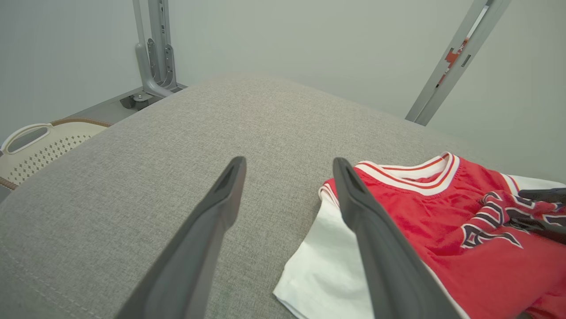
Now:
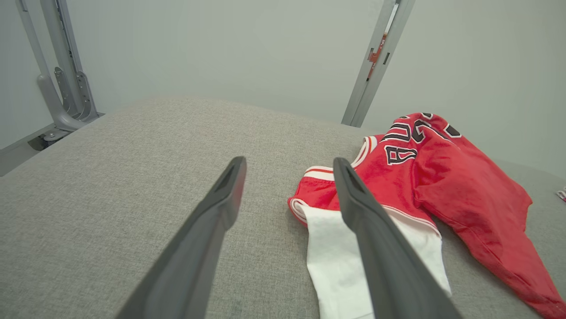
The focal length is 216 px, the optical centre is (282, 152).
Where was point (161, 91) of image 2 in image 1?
[233, 70]
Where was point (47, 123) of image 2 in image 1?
[137, 86]
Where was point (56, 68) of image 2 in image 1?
[149, 39]
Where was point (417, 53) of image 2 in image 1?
[502, 59]
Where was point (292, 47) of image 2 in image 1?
[366, 39]
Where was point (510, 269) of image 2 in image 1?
out of view
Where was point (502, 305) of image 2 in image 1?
out of view
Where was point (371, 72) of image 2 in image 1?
[446, 73]
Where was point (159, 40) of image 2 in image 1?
[240, 22]
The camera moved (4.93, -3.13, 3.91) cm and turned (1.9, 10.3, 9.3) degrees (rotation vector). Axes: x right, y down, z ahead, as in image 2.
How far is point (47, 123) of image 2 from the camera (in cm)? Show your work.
Same point in image 1: (137, 86)
Lens distortion: too large to triangulate
Depth by eye ≈ 70.2 cm
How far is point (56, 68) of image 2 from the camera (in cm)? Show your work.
Same point in image 1: (149, 39)
Lens distortion: too large to triangulate
Depth by eye ≈ 72.1 cm
